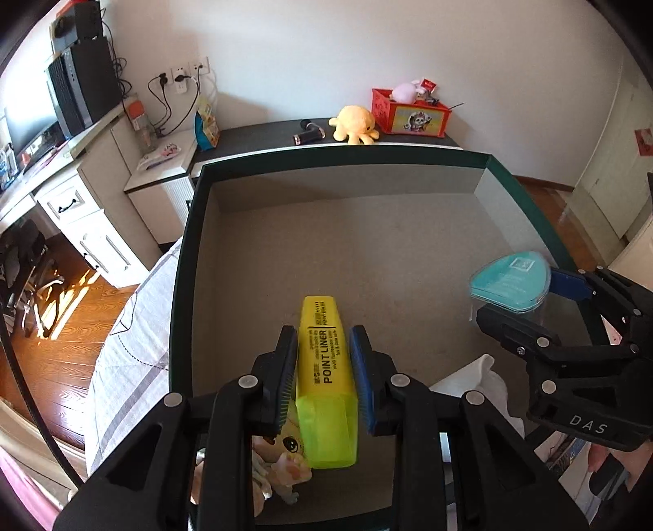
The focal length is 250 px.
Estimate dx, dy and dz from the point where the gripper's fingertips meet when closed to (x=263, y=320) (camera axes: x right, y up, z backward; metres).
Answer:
(-0.036, 0.001, -0.026)

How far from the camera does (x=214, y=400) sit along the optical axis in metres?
0.064

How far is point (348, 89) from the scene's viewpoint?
941 mm

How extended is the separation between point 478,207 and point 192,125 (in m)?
1.166

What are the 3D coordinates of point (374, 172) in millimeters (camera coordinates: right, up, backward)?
(47, 84, -205)

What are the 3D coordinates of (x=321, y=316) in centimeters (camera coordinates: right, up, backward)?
(0.0, -2.4, -12.7)

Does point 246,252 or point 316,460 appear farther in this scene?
point 246,252

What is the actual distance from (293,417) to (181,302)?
0.078 meters

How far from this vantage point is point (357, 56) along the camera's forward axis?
0.807 m

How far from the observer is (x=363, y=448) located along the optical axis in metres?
0.112

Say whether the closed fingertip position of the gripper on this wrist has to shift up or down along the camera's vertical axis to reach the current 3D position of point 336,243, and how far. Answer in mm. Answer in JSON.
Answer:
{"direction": "up", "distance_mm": 55}

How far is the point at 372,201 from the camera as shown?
223mm

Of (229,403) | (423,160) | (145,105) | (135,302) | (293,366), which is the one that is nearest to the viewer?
(229,403)

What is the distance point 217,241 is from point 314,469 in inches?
6.58

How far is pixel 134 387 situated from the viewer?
12.5 cm

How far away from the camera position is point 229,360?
14.0cm

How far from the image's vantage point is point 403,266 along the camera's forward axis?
0.605 ft

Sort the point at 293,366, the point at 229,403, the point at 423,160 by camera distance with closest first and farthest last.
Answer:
the point at 229,403
the point at 293,366
the point at 423,160

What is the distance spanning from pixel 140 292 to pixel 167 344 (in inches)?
2.31

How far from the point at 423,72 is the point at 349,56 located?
0.384 metres

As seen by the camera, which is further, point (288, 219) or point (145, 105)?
point (145, 105)

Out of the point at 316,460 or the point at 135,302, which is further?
the point at 135,302

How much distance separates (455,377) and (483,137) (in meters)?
1.738

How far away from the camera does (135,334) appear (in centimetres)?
14.7

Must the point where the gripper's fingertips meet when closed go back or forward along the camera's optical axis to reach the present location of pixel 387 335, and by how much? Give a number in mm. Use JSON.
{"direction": "forward", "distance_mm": 23}

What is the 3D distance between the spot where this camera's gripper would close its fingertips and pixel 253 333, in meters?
0.047

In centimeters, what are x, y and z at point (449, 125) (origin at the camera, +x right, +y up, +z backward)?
(74.1, 82.4, -113.9)
